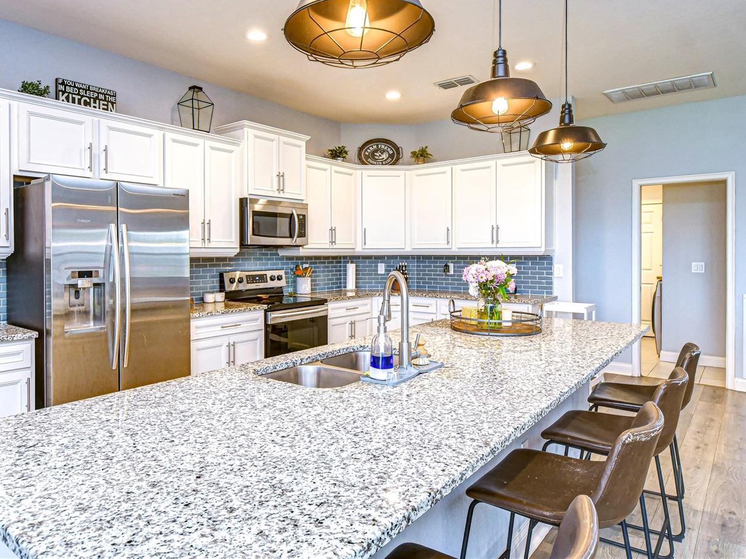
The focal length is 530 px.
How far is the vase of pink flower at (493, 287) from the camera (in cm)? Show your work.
Edge pixels: (490, 260), (490, 322)
True span ≈ 34.3 cm
Apparent span = 322 - 260 = 62 px
Depth = focal length × true span / apparent span = 530 × 34.3 / 62 = 293.2 cm
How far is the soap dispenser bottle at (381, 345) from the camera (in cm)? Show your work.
Edge pixels: (381, 310), (375, 379)
True span ≈ 24.0 cm
Apparent span = √((381 - 375)² + (379 - 310)²) = 69 px
Depth = focal length × true span / apparent span = 530 × 24.0 / 69 = 184.3 cm
